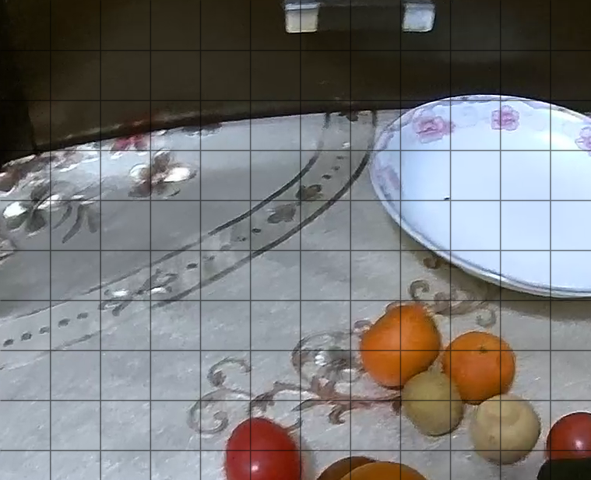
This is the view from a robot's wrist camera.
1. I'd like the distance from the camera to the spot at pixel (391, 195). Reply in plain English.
The depth is 11.6 inches.
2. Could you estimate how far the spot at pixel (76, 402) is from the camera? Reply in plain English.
Close to 9.4 inches.
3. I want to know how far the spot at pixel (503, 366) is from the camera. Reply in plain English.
Roughly 8.8 inches from the viewpoint.
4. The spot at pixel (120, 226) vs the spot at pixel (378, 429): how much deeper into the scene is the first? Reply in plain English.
Estimated 4.1 inches.
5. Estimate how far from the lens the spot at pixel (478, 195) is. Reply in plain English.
About 13.0 inches from the camera.
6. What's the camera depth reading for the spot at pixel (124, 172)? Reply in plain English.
14.3 inches.
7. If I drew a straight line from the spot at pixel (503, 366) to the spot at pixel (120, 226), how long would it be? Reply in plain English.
Best guess: 8.8 inches.
